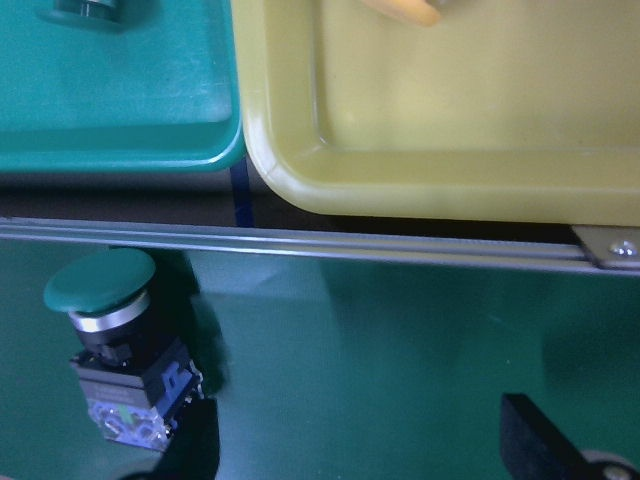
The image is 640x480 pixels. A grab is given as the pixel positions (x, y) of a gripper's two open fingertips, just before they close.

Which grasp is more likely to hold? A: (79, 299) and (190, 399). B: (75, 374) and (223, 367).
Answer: B

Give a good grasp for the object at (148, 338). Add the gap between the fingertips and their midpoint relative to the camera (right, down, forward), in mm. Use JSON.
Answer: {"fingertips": [[76, 342], [200, 356]], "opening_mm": 64, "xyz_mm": [-80, 47, 200]}

